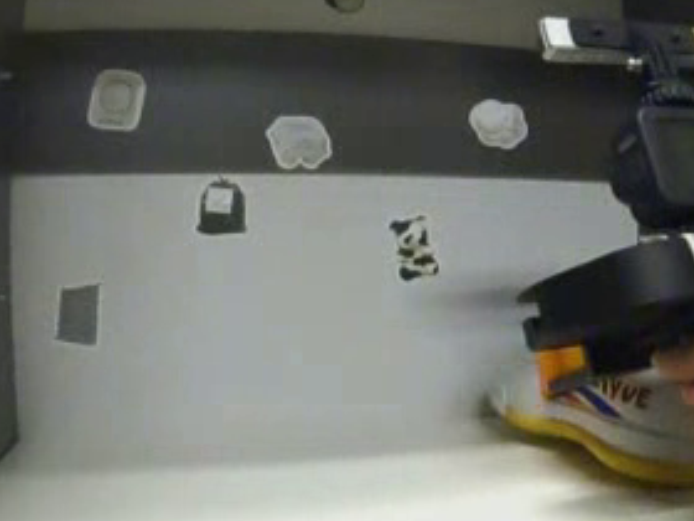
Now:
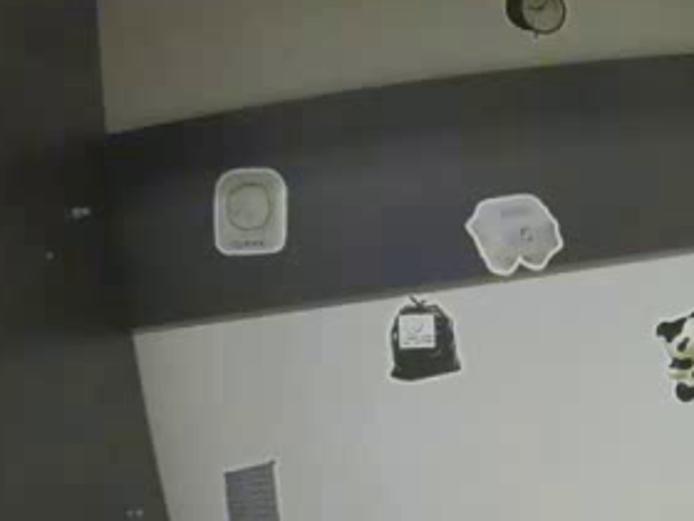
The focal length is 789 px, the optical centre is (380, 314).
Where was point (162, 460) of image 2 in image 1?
[15, 275]
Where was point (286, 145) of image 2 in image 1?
[149, 59]
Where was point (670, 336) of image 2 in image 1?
[400, 231]
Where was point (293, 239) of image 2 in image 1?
[143, 123]
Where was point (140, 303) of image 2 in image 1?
[23, 154]
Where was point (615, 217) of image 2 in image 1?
[372, 145]
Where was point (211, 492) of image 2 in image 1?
[49, 305]
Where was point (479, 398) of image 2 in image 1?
[257, 256]
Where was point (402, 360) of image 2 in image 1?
[205, 220]
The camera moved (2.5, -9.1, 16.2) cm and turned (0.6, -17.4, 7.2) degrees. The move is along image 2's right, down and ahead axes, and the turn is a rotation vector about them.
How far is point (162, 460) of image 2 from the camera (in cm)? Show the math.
Same point in image 1: (15, 275)
Lens distortion: too large to triangulate
Depth by eye: about 40.3 cm
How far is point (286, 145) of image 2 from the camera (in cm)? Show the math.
Same point in image 1: (149, 59)
Lens distortion: too large to triangulate
Depth by eye: about 40.0 cm
